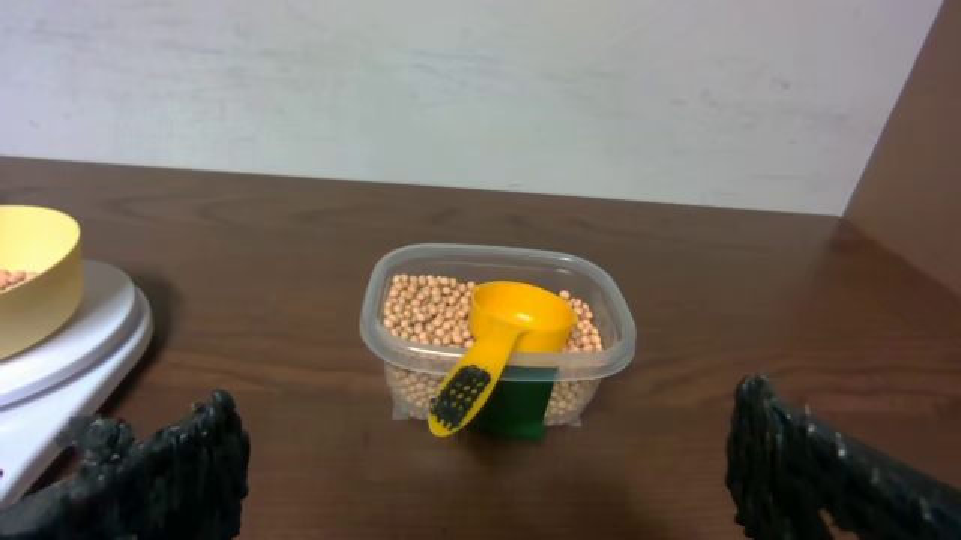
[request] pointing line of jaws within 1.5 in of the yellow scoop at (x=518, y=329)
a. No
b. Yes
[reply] a. No
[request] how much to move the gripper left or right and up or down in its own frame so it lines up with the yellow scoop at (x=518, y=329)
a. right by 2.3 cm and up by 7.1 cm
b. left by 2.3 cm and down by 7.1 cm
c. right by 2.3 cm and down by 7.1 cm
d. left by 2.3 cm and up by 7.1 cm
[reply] c. right by 2.3 cm and down by 7.1 cm
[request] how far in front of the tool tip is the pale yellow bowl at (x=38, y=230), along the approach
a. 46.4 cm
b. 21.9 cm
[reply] b. 21.9 cm
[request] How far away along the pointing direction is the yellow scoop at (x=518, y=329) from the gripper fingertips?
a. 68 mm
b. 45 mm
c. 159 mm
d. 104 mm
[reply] c. 159 mm
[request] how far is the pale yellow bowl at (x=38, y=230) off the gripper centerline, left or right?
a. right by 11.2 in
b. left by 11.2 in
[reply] b. left by 11.2 in
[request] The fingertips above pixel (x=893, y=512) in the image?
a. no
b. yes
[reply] b. yes
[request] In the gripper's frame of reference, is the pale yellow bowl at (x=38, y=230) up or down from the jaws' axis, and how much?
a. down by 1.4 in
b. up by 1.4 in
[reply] a. down by 1.4 in
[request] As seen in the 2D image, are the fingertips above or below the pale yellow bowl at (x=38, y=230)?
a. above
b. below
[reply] b. below
